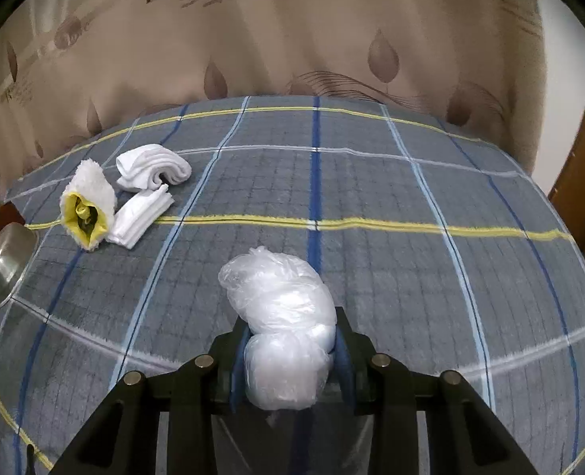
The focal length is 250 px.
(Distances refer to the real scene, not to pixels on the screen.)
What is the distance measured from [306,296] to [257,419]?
0.06 metres

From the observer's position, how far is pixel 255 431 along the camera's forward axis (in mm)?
83

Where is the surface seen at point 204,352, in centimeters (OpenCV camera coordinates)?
(-4.6, 5.9, 11.2)

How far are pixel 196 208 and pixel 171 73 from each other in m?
0.31

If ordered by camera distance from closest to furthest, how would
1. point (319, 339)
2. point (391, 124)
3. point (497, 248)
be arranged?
point (319, 339) < point (497, 248) < point (391, 124)

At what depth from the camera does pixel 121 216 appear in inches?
6.74

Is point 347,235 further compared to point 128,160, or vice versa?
point 128,160

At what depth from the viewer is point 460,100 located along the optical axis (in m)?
0.31

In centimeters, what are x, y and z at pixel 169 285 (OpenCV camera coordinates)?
(-7.8, 3.0, 14.0)

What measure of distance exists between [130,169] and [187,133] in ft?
0.43

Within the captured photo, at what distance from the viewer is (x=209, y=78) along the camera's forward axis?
322mm

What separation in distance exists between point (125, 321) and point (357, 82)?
418 mm

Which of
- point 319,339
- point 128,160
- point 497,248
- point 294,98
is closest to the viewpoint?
point 319,339

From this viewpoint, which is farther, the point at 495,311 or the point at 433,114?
the point at 433,114

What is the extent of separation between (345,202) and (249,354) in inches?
5.50

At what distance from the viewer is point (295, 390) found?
0.233 ft

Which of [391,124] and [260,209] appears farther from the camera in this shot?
[391,124]

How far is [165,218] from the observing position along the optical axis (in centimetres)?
18.3

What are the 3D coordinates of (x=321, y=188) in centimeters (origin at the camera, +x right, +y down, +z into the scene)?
(2.4, -4.1, 20.0)

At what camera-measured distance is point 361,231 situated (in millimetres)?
167

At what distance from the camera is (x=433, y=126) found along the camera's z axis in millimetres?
310

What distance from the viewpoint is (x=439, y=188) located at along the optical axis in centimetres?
20.3

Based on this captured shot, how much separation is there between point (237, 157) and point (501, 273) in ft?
0.85
